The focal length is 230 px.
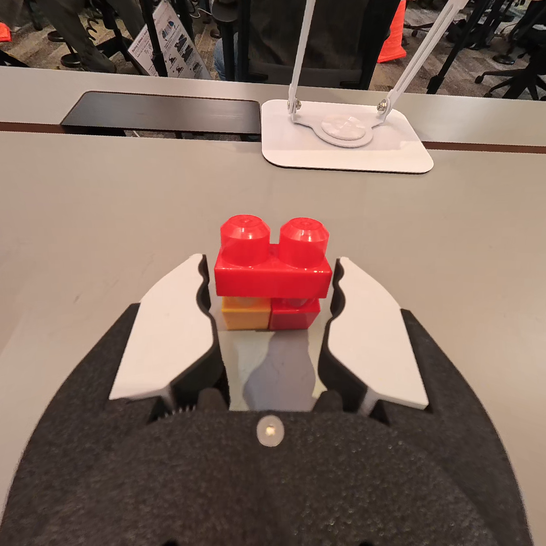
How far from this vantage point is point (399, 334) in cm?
7.8

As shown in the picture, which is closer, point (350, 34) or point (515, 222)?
point (515, 222)

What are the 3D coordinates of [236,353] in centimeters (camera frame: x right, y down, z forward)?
(-2.6, 5.8, 16.6)

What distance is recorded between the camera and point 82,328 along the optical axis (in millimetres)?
167

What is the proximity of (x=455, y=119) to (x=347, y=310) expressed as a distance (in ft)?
1.57

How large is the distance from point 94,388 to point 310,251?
0.317 feet

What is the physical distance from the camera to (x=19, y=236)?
203mm

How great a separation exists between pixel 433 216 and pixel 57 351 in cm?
36.2

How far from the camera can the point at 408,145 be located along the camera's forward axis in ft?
1.05

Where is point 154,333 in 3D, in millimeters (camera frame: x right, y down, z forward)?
(-39, 20, 76)

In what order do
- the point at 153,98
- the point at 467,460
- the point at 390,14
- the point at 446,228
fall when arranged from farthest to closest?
1. the point at 390,14
2. the point at 153,98
3. the point at 446,228
4. the point at 467,460

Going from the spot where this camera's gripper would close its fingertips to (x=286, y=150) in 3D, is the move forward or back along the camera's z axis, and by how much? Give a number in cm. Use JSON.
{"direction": "forward", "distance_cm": 14.8}

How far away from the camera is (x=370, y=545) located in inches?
1.44

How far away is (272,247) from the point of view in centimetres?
13.3

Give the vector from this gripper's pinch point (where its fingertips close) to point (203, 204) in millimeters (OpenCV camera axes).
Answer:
(-72, -63, 96)

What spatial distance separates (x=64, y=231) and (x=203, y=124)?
219mm

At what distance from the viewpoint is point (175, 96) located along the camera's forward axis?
350mm

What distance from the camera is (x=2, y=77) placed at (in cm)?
34.0

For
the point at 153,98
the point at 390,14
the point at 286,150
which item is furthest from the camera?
the point at 390,14

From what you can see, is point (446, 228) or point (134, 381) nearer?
point (134, 381)

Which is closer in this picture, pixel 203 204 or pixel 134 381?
pixel 134 381

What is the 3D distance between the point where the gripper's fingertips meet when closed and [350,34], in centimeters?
102.6

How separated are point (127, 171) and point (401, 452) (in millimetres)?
320

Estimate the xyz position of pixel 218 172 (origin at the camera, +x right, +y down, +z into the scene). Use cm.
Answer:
(-6.4, -11.7, 26.8)

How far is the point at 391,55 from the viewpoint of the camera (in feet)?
8.03

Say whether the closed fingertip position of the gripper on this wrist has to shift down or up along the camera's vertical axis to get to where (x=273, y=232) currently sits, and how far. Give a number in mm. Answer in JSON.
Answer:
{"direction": "up", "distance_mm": 31}

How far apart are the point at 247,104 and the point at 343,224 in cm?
26.3
